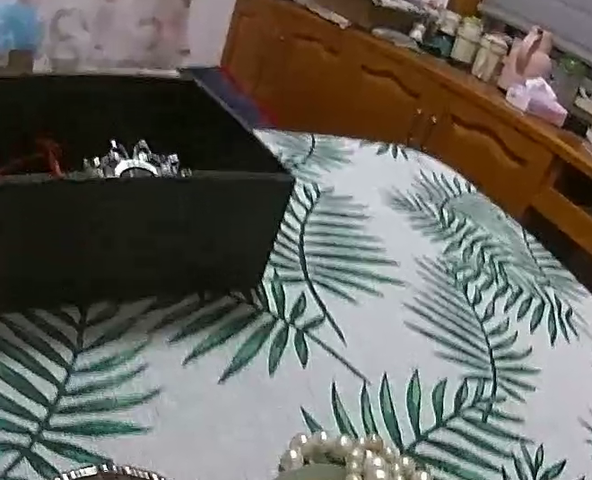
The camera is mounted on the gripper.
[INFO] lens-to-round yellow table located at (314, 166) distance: Not visible.
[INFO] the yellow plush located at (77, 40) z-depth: No yellow plush in view.
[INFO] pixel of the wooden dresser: (426, 96)
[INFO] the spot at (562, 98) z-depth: 154 cm.
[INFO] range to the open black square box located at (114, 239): 19 cm.
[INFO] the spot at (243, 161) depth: 25 cm.
